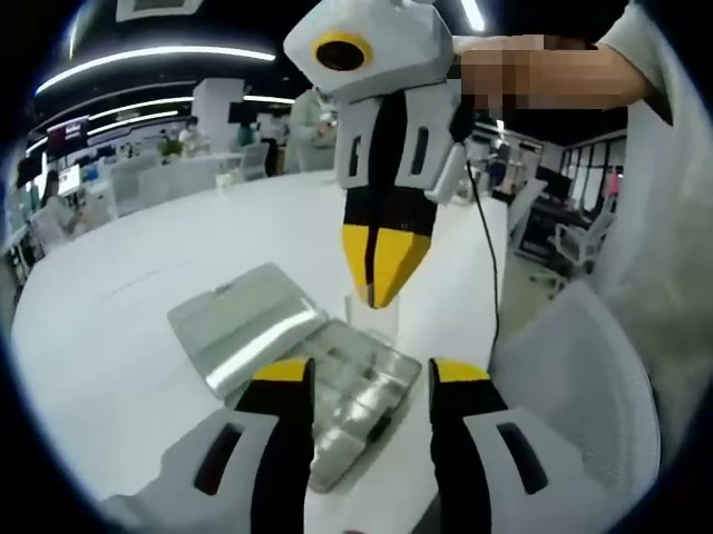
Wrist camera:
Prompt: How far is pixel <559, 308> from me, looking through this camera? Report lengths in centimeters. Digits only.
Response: 22.0

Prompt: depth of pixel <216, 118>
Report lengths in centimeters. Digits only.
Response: 312.6

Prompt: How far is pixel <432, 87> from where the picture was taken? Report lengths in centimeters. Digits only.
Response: 9.7

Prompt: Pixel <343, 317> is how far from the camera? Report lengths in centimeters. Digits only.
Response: 33.8

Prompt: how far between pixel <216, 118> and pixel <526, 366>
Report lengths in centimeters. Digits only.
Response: 495.7

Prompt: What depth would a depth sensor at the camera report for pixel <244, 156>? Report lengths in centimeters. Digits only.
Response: 235.1

